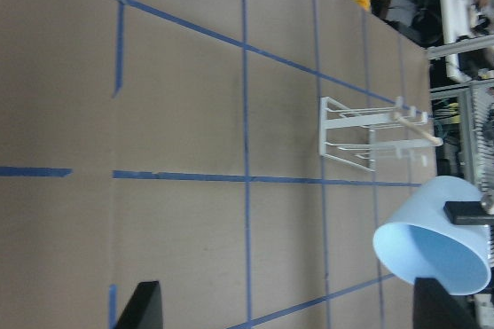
The left/right gap between the gripper fingers and the IKEA cup measures 18.1 centimetres right.
The along-axis distance from the fingertips to the IKEA cup works out to 26.0 centimetres.
